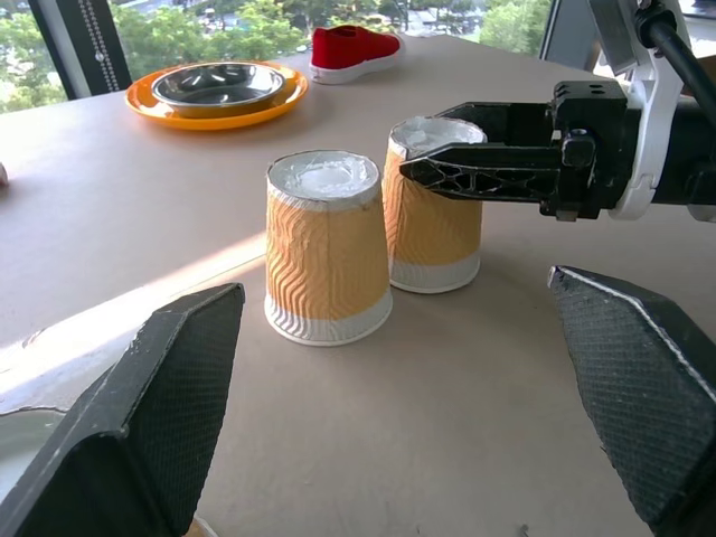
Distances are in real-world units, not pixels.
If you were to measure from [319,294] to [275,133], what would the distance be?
28.4cm

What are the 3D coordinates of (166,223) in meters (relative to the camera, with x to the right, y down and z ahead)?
(-0.146, -0.037, 0.331)

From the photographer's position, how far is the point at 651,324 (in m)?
0.069

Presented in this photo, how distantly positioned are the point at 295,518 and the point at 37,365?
166 millimetres

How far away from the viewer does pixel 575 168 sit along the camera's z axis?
19.1 centimetres

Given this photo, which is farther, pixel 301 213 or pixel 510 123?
pixel 510 123

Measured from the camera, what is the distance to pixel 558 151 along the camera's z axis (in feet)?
0.627

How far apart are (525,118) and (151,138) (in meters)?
0.368

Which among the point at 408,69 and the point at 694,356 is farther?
the point at 408,69

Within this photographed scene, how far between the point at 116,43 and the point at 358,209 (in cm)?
68.3

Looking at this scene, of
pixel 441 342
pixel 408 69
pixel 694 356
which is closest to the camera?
pixel 694 356

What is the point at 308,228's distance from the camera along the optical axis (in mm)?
206

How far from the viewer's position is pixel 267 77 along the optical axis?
515 mm

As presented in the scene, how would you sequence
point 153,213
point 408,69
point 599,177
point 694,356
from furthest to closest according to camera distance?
point 408,69 → point 153,213 → point 599,177 → point 694,356

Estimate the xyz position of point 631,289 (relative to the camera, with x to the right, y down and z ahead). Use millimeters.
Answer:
(50, 3, 79)

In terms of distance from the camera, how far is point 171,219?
0.333 meters

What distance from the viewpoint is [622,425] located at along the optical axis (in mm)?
74

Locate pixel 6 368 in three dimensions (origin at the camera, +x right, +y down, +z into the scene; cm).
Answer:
(-18.8, 5.2, 23.1)

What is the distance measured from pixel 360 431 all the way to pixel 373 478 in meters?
0.023

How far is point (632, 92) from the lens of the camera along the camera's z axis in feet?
0.618

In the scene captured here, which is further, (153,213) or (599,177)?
(153,213)

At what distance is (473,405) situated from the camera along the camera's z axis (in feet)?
0.706

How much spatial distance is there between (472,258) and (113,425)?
241mm
